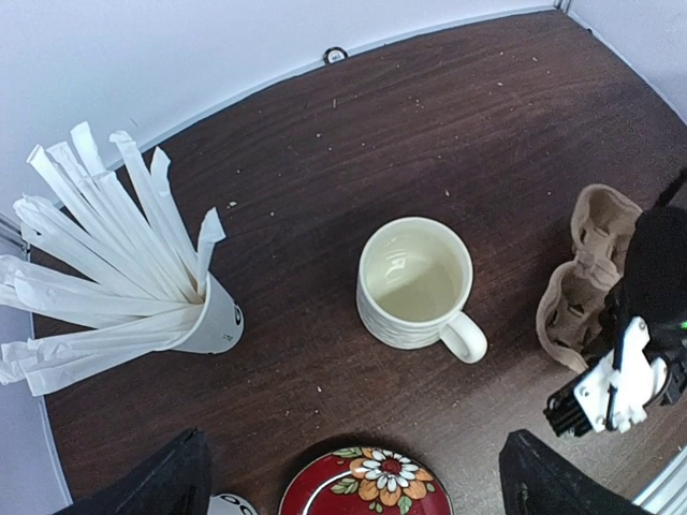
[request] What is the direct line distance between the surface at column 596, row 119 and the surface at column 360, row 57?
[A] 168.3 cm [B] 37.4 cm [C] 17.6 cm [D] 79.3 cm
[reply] [B] 37.4 cm
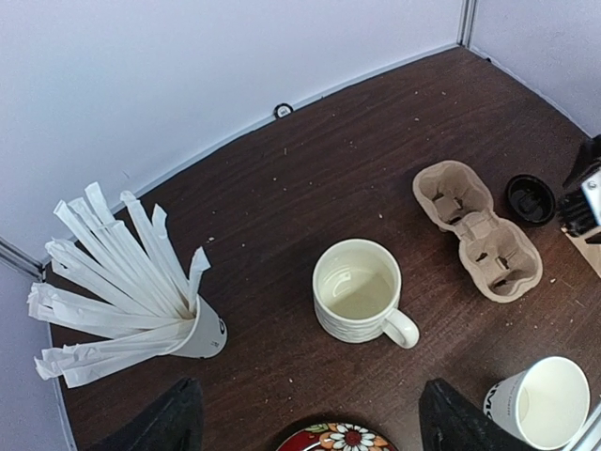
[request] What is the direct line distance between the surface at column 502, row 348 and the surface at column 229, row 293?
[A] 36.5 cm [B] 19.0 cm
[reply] [A] 36.5 cm
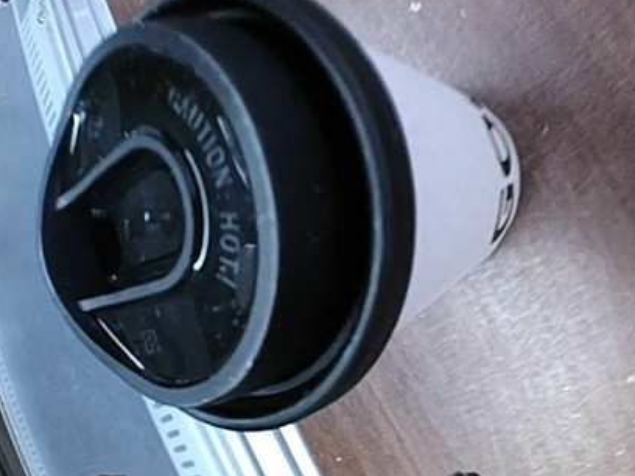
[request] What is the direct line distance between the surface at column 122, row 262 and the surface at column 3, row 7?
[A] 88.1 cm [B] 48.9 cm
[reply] [B] 48.9 cm
